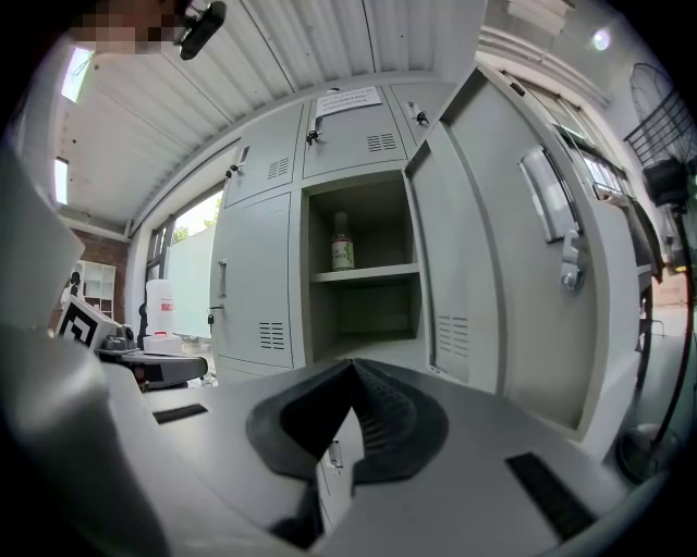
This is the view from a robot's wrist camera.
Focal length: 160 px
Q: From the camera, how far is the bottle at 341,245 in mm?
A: 456 millimetres
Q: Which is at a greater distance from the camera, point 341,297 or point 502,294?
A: point 341,297
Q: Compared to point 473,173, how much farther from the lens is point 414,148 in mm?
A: 156 millimetres
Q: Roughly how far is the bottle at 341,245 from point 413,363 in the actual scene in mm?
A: 348 millimetres
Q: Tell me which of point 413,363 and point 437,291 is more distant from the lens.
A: point 413,363
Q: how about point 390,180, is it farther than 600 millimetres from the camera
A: no
